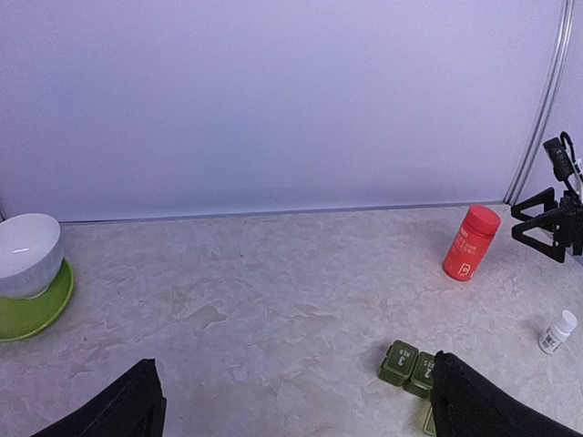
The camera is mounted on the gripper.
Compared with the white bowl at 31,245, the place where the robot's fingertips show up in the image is lower.
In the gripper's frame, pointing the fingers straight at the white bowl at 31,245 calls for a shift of 0.33 metres to the left and 0.08 metres down.
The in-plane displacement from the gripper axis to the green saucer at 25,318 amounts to 0.30 metres to the left and 0.13 metres down.
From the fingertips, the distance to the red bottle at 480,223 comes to 0.39 metres.
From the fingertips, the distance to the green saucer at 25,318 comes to 0.35 metres.
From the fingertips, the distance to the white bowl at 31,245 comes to 0.39 metres.
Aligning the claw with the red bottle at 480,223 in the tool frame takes 0.25 metres to the right and 0.09 metres down.
